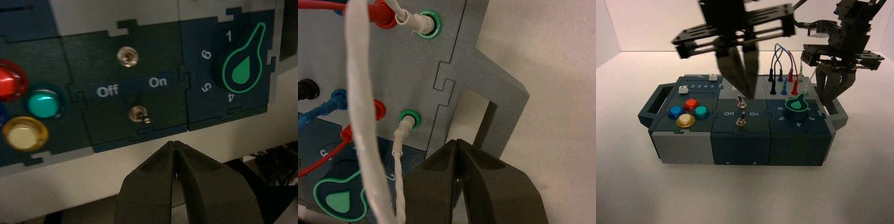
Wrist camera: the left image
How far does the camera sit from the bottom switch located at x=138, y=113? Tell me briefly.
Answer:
It's 19.9 centimetres away.
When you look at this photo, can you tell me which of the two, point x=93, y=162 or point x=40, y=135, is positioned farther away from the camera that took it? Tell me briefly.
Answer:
Point x=93, y=162 sits farther back.
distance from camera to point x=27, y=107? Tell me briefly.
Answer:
The camera is 17.5 centimetres from point x=27, y=107.
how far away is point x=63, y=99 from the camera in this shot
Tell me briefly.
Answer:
Maybe 18.2 centimetres.
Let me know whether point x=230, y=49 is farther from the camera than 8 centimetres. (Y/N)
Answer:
Y
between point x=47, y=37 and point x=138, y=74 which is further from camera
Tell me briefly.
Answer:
Point x=138, y=74, it's more distant.
